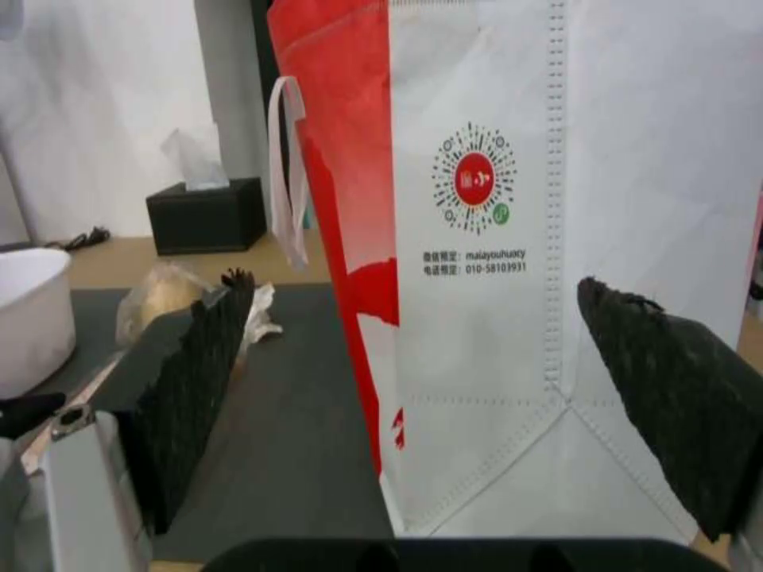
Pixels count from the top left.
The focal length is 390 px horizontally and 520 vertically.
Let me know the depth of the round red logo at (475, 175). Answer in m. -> 0.214
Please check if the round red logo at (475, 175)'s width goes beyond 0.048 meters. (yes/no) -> No
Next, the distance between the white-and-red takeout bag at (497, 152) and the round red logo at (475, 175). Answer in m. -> 0.015
